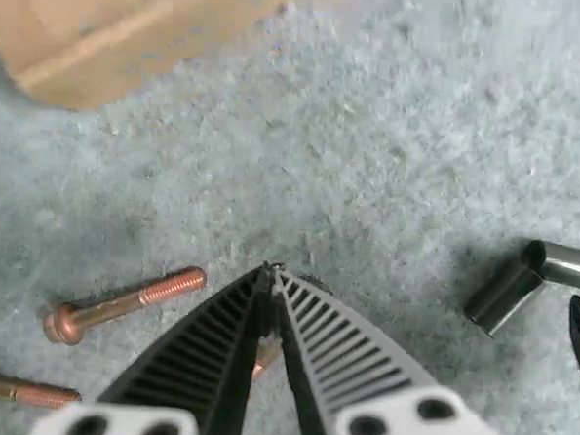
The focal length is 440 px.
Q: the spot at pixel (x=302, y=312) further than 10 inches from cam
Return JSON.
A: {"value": false}
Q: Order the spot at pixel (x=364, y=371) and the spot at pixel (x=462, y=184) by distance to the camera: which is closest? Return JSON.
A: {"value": "spot at pixel (x=364, y=371)"}
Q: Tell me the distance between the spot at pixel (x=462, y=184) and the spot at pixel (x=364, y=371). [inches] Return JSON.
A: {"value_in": 5.6}
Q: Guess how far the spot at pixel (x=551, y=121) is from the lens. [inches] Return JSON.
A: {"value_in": 7.8}
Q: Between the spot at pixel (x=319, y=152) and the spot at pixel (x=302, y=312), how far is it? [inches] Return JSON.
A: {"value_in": 4.4}
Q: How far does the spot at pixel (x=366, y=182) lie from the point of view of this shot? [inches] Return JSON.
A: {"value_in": 8.1}
